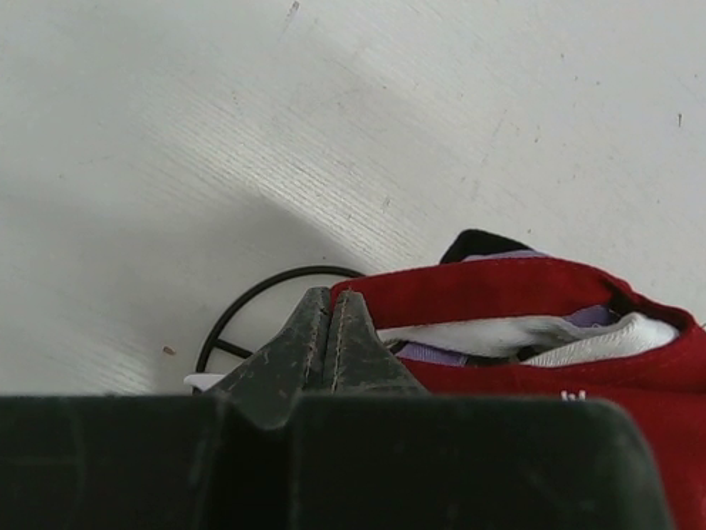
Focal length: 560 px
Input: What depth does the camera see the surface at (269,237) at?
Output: 12.8 inches.
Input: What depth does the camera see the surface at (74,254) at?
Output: 11.3 inches.
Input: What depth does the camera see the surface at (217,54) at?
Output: 11.7 inches.
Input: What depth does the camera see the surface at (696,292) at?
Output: 18.5 inches.
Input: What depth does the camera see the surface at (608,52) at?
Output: 15.6 inches.
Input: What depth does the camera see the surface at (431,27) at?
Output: 13.5 inches.
